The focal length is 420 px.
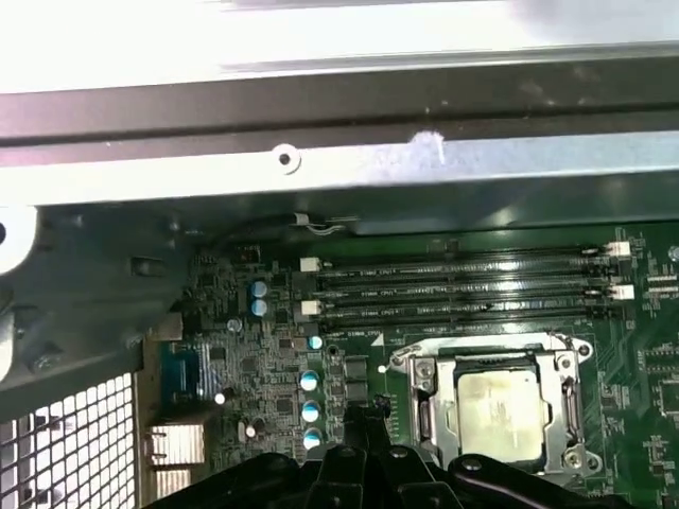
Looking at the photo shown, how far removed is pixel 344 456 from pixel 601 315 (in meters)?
0.167

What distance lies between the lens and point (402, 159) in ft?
0.223

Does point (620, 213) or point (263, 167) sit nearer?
point (263, 167)

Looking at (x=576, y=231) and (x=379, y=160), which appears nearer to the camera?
(x=379, y=160)

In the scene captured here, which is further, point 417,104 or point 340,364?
point 340,364

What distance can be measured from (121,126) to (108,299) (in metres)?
0.069

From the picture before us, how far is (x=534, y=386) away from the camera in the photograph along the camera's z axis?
0.205 metres

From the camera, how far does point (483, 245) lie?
21.6cm

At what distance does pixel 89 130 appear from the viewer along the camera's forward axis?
0.226 feet

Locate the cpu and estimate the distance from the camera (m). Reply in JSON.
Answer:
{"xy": [499, 407], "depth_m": 0.204}

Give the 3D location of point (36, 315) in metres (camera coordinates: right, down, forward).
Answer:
(-0.065, 0.012, 0.089)

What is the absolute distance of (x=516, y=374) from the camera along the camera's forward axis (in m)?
0.205

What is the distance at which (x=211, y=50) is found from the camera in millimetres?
239

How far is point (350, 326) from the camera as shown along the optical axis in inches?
8.46

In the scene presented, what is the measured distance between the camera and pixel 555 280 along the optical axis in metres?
0.213

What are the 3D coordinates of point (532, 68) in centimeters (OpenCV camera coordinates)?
(3.1, -3.1, 6.7)

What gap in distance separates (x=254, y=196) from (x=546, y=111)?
5.0cm

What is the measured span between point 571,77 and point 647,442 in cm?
22.2
